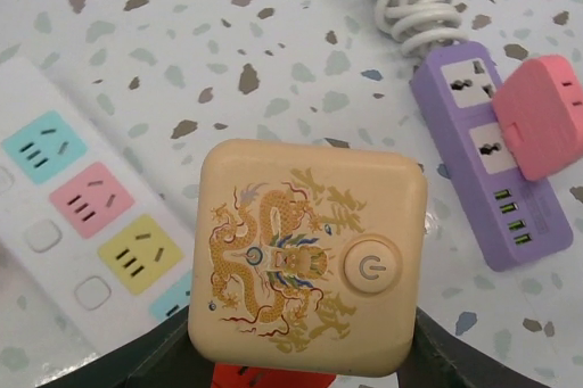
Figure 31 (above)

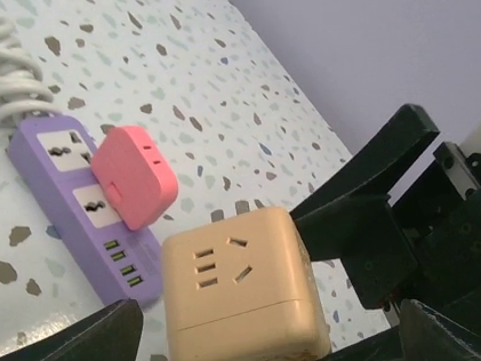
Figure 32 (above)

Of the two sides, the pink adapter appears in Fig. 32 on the left.
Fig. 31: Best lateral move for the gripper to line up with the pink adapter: right.
